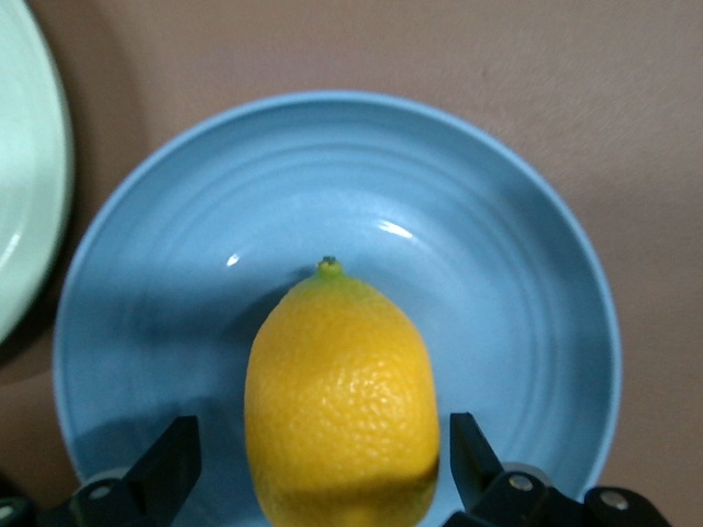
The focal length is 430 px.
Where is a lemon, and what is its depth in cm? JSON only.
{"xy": [343, 423], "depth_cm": 10.3}
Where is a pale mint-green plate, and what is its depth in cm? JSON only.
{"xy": [35, 125], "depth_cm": 14.5}
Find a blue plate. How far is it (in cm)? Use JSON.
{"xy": [385, 183], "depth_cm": 14.9}
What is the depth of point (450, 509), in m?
0.159
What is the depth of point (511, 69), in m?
0.158
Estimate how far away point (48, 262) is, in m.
0.145
